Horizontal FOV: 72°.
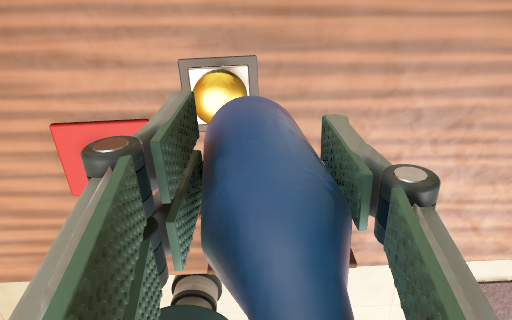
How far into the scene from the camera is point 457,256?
97 millimetres

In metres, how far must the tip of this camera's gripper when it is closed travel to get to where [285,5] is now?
0.283

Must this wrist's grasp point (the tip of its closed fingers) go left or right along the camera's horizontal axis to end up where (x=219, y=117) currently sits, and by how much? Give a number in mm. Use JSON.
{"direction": "left", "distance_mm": 25}

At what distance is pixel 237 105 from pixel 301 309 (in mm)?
138

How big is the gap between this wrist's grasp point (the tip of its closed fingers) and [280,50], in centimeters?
27.7

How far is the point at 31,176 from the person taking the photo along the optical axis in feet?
1.615

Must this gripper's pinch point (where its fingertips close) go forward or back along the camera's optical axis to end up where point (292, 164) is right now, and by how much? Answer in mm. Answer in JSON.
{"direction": "back", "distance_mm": 40}

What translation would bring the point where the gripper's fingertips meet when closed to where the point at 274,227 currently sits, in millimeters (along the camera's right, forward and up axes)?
(3, -59, -23)

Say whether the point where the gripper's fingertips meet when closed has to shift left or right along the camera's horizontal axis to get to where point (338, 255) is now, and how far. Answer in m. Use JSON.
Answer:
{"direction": "right", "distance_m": 0.024}

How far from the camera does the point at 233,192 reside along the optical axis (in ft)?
0.431

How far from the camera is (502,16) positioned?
40.5 centimetres

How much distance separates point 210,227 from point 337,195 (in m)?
0.050

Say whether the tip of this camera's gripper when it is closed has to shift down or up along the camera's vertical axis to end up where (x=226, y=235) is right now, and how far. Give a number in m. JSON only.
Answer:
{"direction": "down", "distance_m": 0.028}

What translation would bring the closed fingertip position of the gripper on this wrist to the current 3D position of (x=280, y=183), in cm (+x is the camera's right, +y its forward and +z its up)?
(0.6, -4.8, -1.0)

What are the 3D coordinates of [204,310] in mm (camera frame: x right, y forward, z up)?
(-134, 915, -391)

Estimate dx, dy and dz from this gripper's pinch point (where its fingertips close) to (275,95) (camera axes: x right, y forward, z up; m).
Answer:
(0.021, 0.268, 0.080)

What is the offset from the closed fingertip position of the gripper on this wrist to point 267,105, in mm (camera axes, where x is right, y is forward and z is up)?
(4, 33, 31)

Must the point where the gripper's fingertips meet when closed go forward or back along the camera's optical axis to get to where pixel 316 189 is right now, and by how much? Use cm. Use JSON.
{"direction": "back", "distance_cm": 4.6}

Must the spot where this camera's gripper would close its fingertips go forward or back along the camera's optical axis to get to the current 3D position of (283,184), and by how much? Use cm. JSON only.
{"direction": "back", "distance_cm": 4.8}
